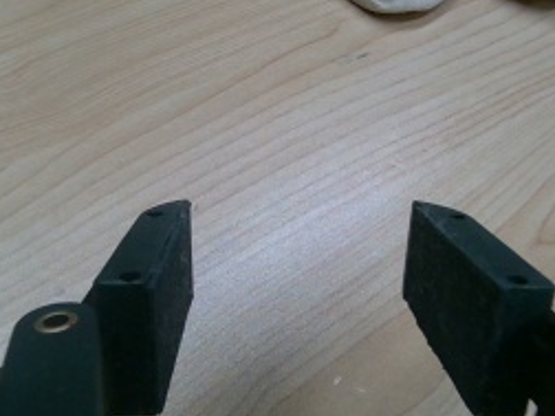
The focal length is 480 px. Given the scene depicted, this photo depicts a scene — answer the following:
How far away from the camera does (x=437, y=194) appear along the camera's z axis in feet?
0.581

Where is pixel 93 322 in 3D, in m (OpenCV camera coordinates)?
(-0.026, 0.016, 0.066)

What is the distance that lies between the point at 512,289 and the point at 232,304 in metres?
0.090

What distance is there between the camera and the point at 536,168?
0.189m

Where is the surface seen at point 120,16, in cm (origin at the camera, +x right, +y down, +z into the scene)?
(-7.4, -9.0, 22.1)

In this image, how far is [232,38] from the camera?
0.218 m

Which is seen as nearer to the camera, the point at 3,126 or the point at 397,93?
the point at 3,126

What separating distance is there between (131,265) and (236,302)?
0.239 ft

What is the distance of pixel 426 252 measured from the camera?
0.096 m

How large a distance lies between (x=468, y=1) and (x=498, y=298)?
0.739ft

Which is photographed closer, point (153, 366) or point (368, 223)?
point (153, 366)

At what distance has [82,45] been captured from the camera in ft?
0.680

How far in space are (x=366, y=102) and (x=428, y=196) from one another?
5.1cm

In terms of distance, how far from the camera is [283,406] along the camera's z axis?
0.130m

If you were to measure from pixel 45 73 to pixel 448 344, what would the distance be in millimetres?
185

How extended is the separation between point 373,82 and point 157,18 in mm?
104

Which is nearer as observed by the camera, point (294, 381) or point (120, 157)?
point (294, 381)

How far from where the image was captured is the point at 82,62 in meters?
0.200

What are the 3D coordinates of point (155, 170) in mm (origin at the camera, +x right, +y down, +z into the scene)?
(-44, -13, 171)

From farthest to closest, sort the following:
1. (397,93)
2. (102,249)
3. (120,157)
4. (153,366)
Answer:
1. (397,93)
2. (120,157)
3. (102,249)
4. (153,366)

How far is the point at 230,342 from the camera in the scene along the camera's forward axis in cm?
13.9

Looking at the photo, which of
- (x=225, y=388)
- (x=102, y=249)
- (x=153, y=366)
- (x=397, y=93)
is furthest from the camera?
(x=397, y=93)

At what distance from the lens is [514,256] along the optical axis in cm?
8.1
